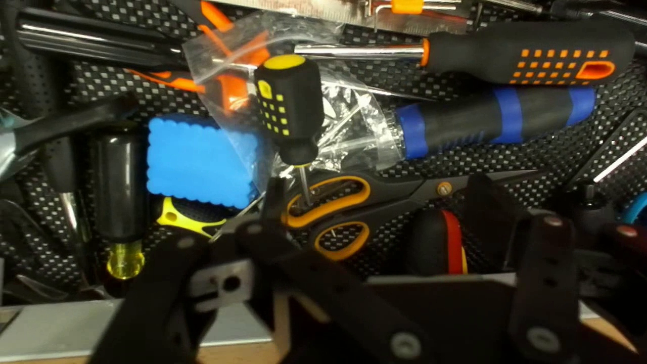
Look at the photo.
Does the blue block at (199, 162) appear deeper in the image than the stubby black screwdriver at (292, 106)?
yes

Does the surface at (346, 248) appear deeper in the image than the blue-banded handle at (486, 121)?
yes

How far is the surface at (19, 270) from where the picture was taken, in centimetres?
~27 cm

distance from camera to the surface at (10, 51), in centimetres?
~19 cm

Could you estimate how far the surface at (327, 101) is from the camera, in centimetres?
~21 cm

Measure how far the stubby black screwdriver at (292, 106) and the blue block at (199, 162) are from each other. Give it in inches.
~3 in

